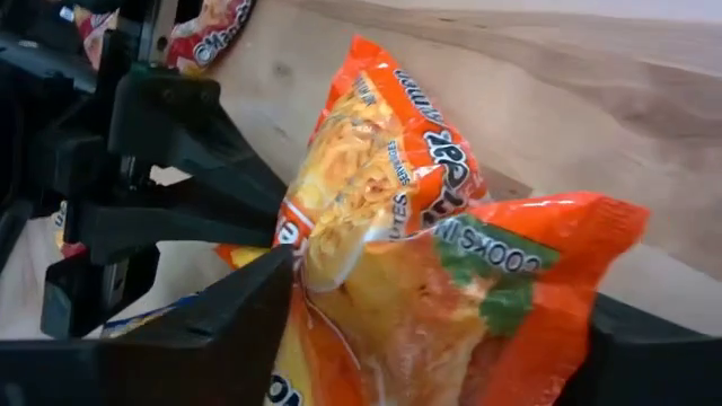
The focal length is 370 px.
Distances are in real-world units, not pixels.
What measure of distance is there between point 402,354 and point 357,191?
0.04 m

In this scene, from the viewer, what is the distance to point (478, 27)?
0.14m

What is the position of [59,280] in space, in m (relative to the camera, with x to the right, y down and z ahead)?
(-0.131, 0.033, 0.159)

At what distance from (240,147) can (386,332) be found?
0.357 feet

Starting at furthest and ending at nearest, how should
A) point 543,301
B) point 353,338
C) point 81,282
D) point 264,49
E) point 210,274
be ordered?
point 264,49 → point 210,274 → point 81,282 → point 353,338 → point 543,301

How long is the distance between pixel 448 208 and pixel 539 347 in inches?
1.57

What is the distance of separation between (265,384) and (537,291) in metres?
0.06

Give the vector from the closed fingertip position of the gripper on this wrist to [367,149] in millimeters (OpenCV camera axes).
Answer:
(-8, -35, 7)

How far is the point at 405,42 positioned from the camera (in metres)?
0.16

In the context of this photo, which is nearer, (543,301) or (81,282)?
(543,301)

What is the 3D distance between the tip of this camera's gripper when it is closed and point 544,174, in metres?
0.05

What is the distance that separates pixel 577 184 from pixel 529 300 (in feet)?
0.19

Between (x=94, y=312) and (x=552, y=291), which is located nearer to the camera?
(x=552, y=291)

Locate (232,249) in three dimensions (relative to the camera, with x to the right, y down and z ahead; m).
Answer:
(-0.056, 0.020, 0.162)

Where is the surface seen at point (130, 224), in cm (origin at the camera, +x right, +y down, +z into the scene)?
(-9.3, 0.9, 14.9)

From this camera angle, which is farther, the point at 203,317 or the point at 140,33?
the point at 140,33

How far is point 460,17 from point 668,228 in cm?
10.3

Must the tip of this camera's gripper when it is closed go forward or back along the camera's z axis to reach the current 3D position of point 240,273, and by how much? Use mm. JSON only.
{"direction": "back", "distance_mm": 25}

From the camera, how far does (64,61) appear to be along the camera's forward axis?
0.474 feet

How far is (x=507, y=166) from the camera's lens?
0.391 ft

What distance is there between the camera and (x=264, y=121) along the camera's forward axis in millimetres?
212

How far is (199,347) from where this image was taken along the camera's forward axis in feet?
0.18

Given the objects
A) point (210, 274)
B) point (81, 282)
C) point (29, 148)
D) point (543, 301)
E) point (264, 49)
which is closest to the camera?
point (543, 301)

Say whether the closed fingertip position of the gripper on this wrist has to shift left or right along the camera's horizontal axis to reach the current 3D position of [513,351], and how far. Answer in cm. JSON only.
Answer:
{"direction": "right", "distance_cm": 1.8}

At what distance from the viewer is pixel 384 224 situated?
0.304ft

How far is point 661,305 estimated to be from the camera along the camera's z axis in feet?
0.29

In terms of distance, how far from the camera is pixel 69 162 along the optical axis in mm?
135
